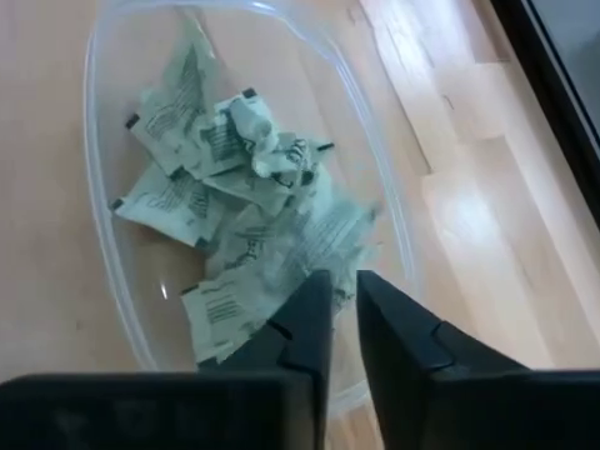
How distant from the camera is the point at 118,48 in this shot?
0.175m

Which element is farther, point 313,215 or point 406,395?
point 313,215

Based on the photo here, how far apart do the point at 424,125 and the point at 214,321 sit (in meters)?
0.164

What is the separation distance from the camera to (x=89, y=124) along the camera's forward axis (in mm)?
161

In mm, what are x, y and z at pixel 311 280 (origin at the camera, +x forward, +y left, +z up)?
(100, -3, -14)

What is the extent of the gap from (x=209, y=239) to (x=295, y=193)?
34mm

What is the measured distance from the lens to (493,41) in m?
0.288

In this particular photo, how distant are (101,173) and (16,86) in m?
0.044

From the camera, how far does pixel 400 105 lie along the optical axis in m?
0.231

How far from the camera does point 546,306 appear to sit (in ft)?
0.750

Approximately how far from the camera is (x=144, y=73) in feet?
0.577

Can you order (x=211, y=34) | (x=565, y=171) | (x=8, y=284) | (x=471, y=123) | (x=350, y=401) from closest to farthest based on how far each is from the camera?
(x=8, y=284) < (x=350, y=401) < (x=211, y=34) < (x=471, y=123) < (x=565, y=171)

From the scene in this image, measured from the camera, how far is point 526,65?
291 mm

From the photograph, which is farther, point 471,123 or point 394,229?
point 471,123

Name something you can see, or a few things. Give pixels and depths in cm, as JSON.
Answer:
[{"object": "blurred sachet", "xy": [335, 231], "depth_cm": 14.1}]

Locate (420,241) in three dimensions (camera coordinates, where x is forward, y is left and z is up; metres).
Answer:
(0.207, -0.062, -0.009)

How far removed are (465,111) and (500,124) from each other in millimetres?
30

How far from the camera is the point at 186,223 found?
0.457ft
